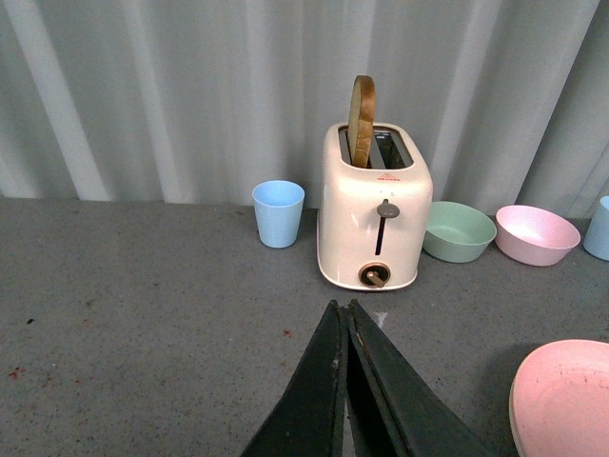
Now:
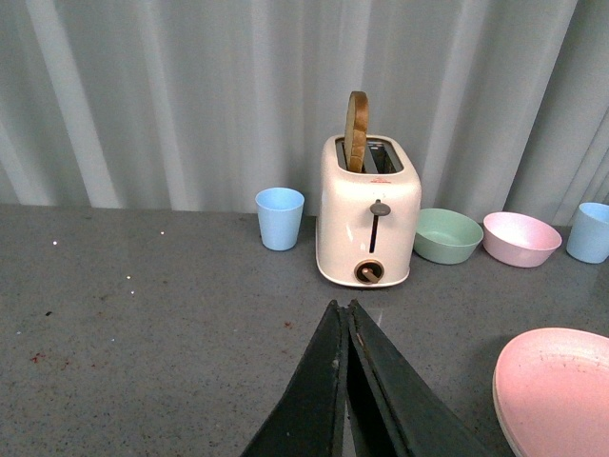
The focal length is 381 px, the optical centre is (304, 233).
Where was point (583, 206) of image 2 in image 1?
[604, 200]
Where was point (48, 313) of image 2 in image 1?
[29, 321]
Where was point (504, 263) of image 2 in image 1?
[518, 261]
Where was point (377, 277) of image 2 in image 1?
[383, 280]
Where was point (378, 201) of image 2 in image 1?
[385, 201]
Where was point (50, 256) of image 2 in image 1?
[34, 255]
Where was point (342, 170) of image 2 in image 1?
[345, 165]
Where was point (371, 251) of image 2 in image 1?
[377, 254]
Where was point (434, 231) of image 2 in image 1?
[443, 226]
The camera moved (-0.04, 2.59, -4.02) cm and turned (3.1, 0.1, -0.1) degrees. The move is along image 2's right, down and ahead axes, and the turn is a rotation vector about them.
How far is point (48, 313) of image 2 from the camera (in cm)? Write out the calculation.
In image 1: (29, 321)
Lens distortion: small
With the camera's turn undone = (29, 321) rotated by (-3.1, -0.1, 0.1) degrees = (24, 343)
Parallax in y = 343 − 313 = 30 px
Pixels from centre = 343 − 233 = 110 px
Depth = (focal length × move down − pixels from centre × move ahead) / parallax = (381 × 2.59 − 110 × (-4.02)) / 30 = (986.79 − (-442.2)) / 30 = 1428.99 / 30 = 47.6 cm
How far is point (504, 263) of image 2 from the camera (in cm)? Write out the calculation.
In image 1: (518, 261)
Lens distortion: small
With the camera's turn undone = (518, 261) rotated by (-3.1, -0.1, 0.1) degrees = (518, 282)
Parallax in y = 282 − 263 = 19 px
Pixels from centre = 282 − 233 = 49 px
Depth = (focal length × move down − pixels from centre × move ahead) / parallax = (381 × 2.59 − 49 × (-4.02)) / 19 = (986.79 − (-196.98)) / 19 = 1183.77 / 19 = 62.3 cm
